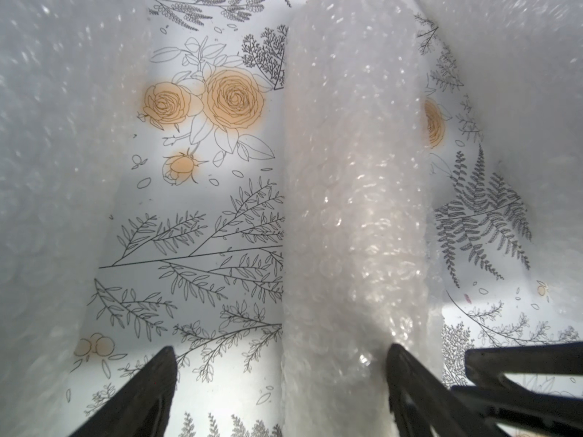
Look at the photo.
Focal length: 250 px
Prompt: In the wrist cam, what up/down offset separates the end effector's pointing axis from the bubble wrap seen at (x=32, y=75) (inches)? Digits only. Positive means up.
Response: +3.6

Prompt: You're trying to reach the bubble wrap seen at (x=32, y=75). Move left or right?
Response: left

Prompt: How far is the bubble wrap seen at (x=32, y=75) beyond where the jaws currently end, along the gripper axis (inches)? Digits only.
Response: 1.2

